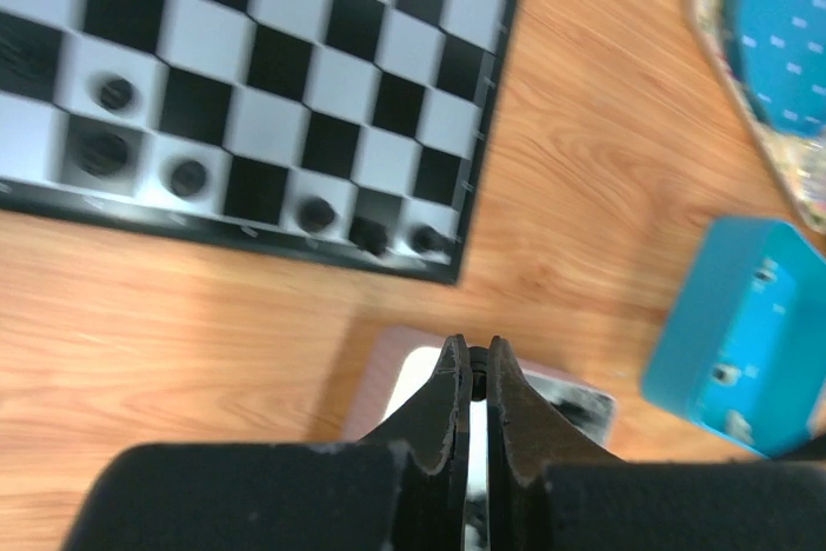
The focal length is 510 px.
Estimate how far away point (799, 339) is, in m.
0.527
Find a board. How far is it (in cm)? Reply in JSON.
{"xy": [265, 126], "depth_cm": 25.0}
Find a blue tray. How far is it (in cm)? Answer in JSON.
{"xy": [799, 44], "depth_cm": 44.9}
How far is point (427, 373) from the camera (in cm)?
33.0
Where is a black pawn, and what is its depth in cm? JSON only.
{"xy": [190, 176], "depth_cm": 23.5}
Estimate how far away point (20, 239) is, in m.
0.224
